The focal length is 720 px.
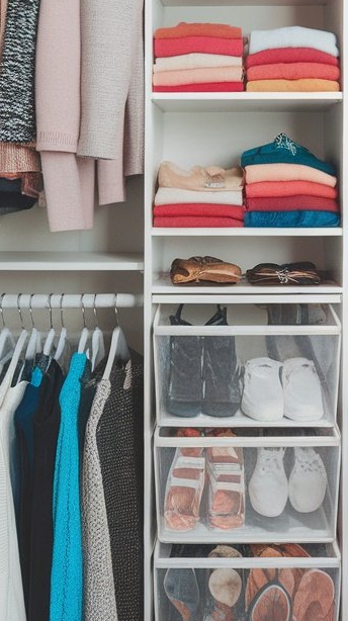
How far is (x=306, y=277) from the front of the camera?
1548mm

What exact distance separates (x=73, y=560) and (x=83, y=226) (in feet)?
2.18

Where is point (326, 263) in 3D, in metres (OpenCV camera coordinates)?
(0.38, -0.12, 1.78)

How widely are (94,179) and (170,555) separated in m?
0.82

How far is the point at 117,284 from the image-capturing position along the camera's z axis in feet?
6.49

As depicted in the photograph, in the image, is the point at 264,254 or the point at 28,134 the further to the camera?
the point at 264,254

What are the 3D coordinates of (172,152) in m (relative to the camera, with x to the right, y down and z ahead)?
(-0.01, -0.42, 1.86)

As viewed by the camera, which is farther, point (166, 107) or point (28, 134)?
point (166, 107)

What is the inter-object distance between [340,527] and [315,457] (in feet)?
0.57

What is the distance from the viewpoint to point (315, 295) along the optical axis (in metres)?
1.55

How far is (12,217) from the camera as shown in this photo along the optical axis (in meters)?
1.94

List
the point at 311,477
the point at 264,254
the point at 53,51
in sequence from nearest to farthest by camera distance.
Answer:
the point at 53,51 → the point at 311,477 → the point at 264,254

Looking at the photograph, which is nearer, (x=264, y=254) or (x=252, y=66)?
(x=252, y=66)

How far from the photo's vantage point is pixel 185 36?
1.50 meters

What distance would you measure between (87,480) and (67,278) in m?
0.62

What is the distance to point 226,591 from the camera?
1624 millimetres

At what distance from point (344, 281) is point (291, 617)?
72 cm

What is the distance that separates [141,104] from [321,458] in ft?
2.76

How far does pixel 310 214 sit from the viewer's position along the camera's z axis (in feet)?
5.02

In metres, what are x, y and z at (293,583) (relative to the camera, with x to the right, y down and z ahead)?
(0.26, 0.57, 1.61)

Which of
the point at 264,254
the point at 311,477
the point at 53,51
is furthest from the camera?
the point at 264,254

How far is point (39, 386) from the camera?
1.60 metres

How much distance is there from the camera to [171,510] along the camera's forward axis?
161 cm
